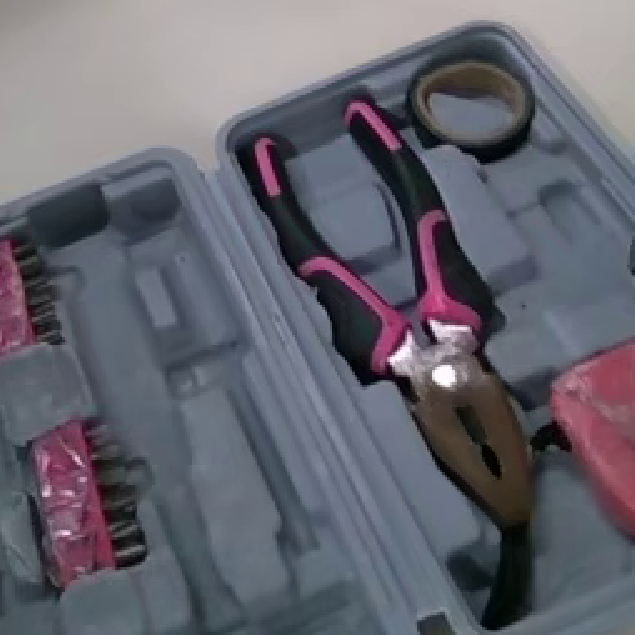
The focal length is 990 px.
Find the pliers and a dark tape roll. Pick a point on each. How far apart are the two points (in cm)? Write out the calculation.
Pliers: at (466, 416), depth ≈ 27.7 cm
Dark tape roll: at (466, 78), depth ≈ 36.2 cm
Offset in the image plane ≈ 10.6 cm
Depth offset = 36.2 - 27.7 = 8.5 cm
Total distance = √(offset in the image plane² + depth offset²) = √(10.6² + 8.5²) = 13.6 cm
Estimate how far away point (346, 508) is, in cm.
26.9
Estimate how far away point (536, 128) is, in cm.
34.3
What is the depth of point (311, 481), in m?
0.279
